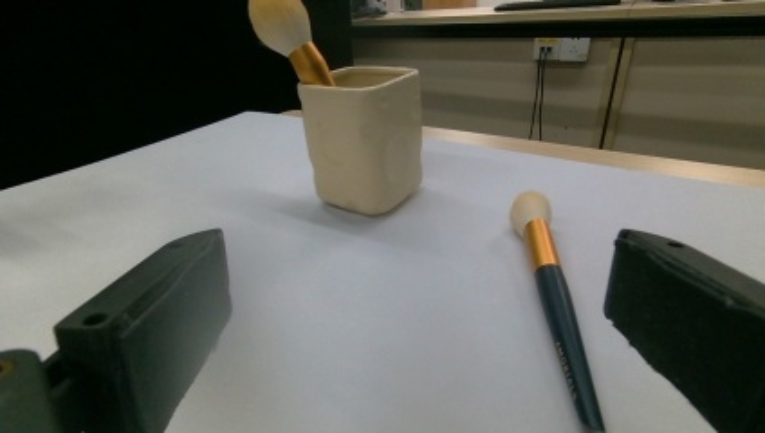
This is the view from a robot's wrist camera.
Not the length, the width: how wide is the cream square cup in cm? No need to be exact.
10
